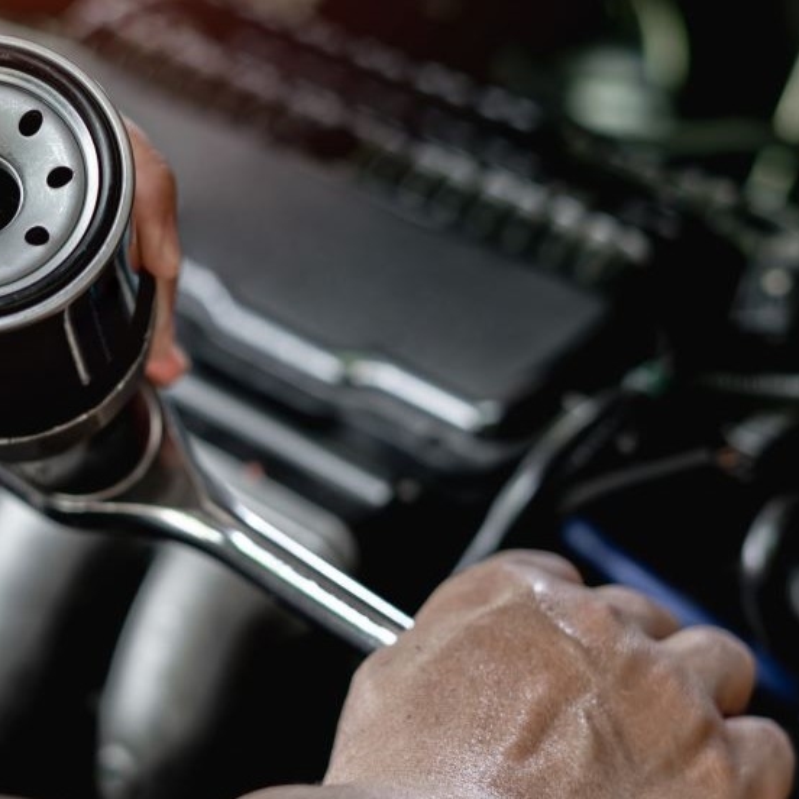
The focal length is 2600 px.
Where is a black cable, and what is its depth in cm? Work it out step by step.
Pixel: (549, 469)
Edges: (455, 568), (623, 390)
Span in pixels = √((623 − 455)² + (568 − 390)²) = 245 px
Physical span ≈ 7.7 cm
Depth = focal length × physical span / span in pixels = 2600 × 7.7 / 245 = 81.7 cm
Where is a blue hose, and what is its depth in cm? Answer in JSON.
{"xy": [673, 602], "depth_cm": 81.3}
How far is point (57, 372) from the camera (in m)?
0.652
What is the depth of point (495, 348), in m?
0.846
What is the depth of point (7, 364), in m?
0.641
